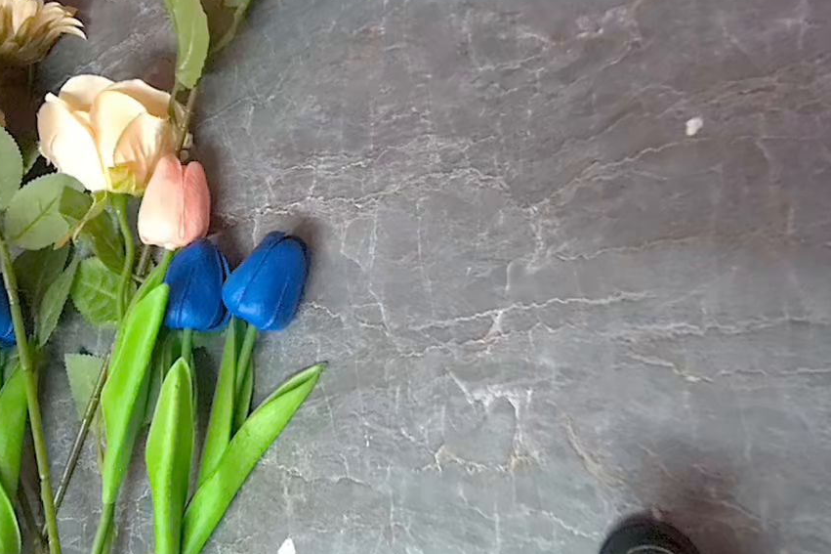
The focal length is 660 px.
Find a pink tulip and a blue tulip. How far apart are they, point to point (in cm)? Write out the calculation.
Pink tulip: at (178, 205), depth ~ 33.2 cm
Blue tulip: at (263, 290), depth ~ 29.8 cm
Offset across the image ~ 6.2 cm
Depth offset = 33.2 - 29.8 = 3.4 cm
Distance = sqrt(offset across the image**2 + depth offset**2) = sqrt(6.2**2 + 3.4**2) = 7.1 cm
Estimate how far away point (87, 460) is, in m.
0.358
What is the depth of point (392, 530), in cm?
27.6
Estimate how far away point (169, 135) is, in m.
0.355
